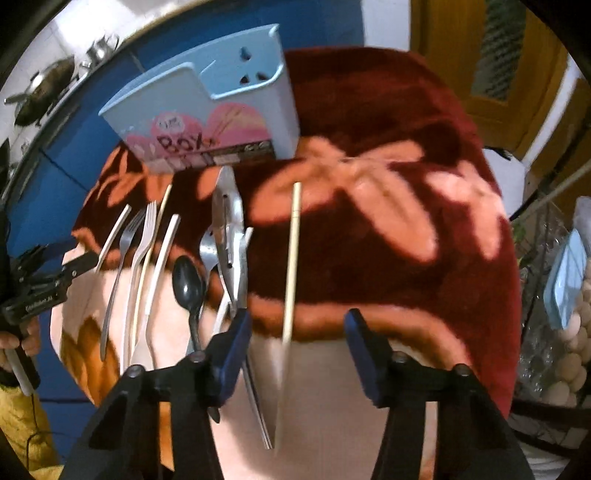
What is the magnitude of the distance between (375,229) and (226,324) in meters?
0.116

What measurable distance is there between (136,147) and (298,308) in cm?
23.0

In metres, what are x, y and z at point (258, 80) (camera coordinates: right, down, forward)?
(-0.034, -0.161, 0.160)

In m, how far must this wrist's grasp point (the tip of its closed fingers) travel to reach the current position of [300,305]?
0.009

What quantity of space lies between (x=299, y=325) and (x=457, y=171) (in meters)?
0.181

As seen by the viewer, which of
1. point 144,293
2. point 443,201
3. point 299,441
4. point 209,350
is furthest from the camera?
point 144,293

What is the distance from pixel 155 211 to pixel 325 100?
0.209 metres

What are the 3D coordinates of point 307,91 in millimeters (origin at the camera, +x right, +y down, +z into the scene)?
(13, -198, 220)

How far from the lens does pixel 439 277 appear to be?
0.122 meters

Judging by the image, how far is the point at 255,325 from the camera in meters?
0.135

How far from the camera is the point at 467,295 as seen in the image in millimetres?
113

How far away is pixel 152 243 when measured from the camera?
0.174 meters

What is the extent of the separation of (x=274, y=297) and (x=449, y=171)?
172mm

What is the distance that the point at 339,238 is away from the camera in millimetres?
145

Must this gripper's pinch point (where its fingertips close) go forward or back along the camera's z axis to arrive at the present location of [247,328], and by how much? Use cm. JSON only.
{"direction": "back", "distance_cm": 2.3}

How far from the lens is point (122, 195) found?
22.4 cm

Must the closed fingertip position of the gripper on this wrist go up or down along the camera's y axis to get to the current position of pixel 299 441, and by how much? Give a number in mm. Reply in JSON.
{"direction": "down", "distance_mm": 76}

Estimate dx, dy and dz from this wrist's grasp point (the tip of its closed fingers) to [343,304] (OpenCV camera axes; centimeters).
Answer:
(2.7, -0.8, 0.1)

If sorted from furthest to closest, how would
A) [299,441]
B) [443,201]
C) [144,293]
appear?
1. [144,293]
2. [443,201]
3. [299,441]

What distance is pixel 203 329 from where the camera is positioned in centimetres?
14.1

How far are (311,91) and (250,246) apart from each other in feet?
0.679

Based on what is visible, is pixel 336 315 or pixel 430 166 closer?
pixel 336 315

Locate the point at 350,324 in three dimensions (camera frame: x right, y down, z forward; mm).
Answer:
(26, 32, 103)

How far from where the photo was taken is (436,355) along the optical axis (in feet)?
0.348

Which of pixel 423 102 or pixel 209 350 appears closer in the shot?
pixel 209 350

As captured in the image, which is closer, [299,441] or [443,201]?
[299,441]

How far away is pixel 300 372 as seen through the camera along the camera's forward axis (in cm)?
12.0
